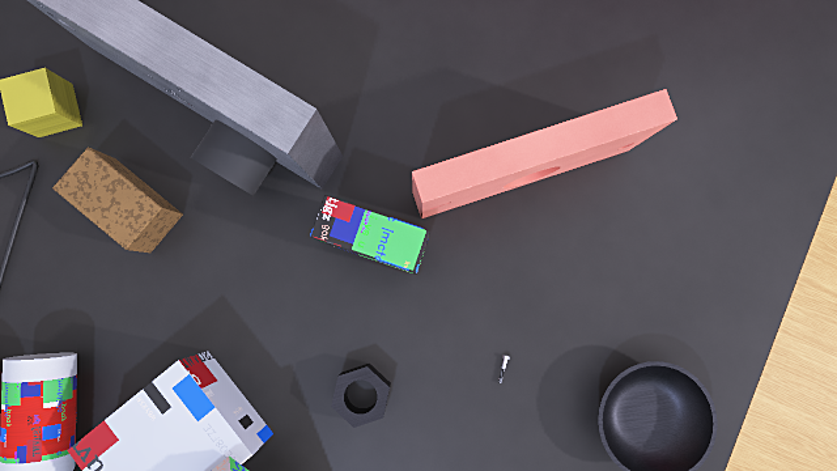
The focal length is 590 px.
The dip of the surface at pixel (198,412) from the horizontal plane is 0 deg.
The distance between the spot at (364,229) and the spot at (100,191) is 7.6 in.
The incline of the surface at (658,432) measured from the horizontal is 0 deg.
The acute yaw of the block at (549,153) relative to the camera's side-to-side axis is 18 deg.
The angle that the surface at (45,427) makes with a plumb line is 49 deg.
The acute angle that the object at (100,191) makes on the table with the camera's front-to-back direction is 53 deg.
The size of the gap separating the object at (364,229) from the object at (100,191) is 4.4 in.
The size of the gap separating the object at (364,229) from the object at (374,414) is 3.0 in.
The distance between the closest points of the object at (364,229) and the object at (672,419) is 6.3 in.
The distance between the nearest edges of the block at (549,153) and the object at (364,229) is 0.5 in.
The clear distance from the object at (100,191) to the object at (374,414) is 6.8 in.
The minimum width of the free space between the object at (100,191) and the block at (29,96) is 1.5 in.
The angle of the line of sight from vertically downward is 5 deg.
